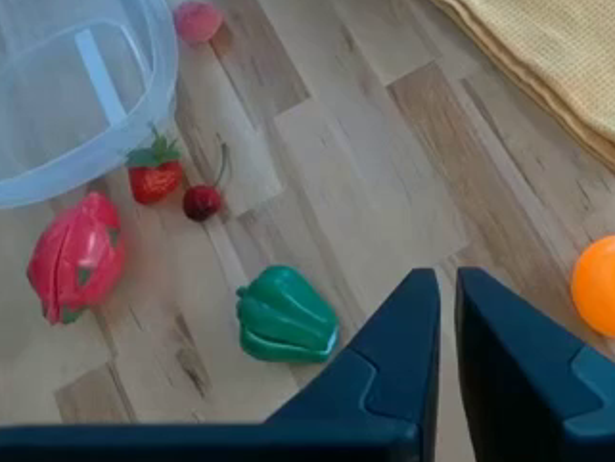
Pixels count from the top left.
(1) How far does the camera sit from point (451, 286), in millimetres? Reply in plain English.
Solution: Relative to the camera, point (451, 286) sits at a depth of 360 mm.
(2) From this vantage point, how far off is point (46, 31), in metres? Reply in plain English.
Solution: Measured from the camera, point (46, 31) is 0.485 m away.
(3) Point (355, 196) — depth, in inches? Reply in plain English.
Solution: The estimated depth of point (355, 196) from the camera is 15.5 in.
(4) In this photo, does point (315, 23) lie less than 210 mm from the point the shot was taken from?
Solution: no
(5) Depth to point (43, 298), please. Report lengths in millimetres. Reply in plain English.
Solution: The camera is separated from point (43, 298) by 376 mm.
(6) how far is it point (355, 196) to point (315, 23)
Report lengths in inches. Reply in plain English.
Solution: Between point (355, 196) and point (315, 23), the distance is 5.3 in.
